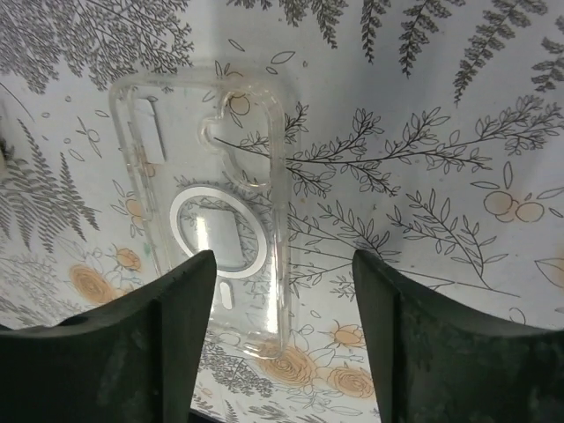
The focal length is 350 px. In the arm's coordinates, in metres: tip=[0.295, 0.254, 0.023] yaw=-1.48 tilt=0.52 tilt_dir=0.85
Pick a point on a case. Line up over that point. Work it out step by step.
Case: at (200, 131)
Where the gripper would land: (293, 242)
Gap right in the image ≈ -0.042 m
Gap up in the image ≈ 0.049 m
Image right, in the arm's axes = (cos(yaw), sin(yaw)) = (cos(-1.48), sin(-1.48)) = (0.091, -0.996)
Image up, in the arm's axes = (-sin(yaw), cos(yaw)) = (0.996, 0.091)
Move = gap right * image right + gap up * image up = -0.042 * (0.091, -0.996) + 0.049 * (0.996, 0.091) = (0.045, 0.046) m
Target = tip + move = (0.295, 0.254) + (0.045, 0.046) = (0.340, 0.300) m
Distance to move = sqrt(0.045^2 + 0.046^2) = 0.064 m
Lined up before the move (within 0.02 m)? 0.064 >= 0.02, so no
